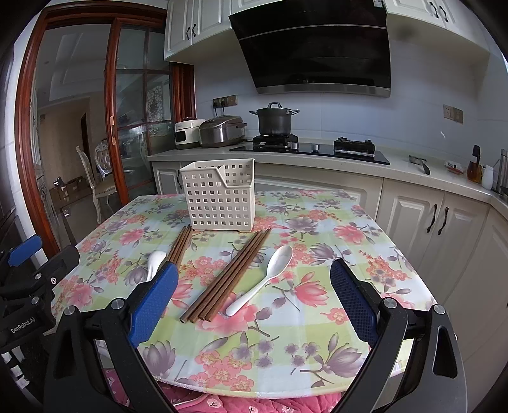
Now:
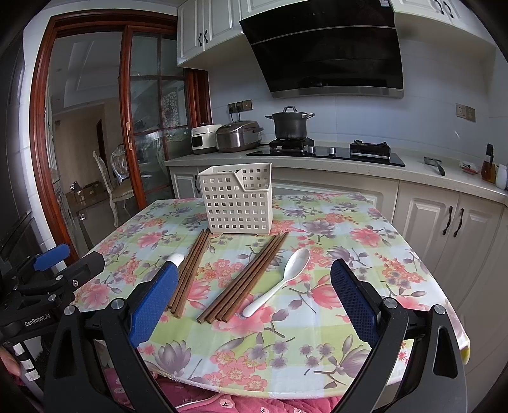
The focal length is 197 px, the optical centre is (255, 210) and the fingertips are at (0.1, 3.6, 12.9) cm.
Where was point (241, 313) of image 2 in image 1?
[225, 312]
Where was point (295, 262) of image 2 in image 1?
[277, 260]
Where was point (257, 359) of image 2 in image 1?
[243, 359]
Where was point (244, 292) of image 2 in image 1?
[226, 291]
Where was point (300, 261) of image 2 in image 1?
[282, 258]
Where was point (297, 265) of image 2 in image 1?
[280, 263]
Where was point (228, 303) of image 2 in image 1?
[210, 302]
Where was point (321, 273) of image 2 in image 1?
[304, 270]
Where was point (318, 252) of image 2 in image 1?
[301, 249]
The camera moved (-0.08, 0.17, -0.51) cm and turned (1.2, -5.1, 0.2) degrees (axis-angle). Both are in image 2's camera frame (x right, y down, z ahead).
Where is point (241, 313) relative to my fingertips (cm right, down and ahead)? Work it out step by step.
In image 1: (225, 312)
Lens distortion: too large to triangulate
Depth ≈ 24.6 cm
Right of the camera ≈ -1.9 cm
Down from the camera ≈ 14.4 cm
From the fingertips = (right, down, depth) − fingertips = (-1.9, 14.4, 24.6) − (0.1, 3.6, 12.9) = (-2.0, 10.8, 11.7) cm
Between the fingers? no
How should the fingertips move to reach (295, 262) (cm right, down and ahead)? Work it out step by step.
In image 1: (277, 260)
Lens distortion: small
Without the rotation = (277, 260) rotated by (-1.2, 5.1, -0.2) degrees = (295, 265)
Shift in y = 265 − 262 = 3 px, too small to triangulate
Depth ≈ 32.6 cm
Right of the camera ≈ 6.9 cm
Down from the camera ≈ 9.1 cm
From the fingertips = (right, down, depth) − fingertips = (6.9, 9.1, 32.6) − (0.1, 3.6, 12.9) = (6.8, 5.5, 19.7) cm
Between the fingers? no
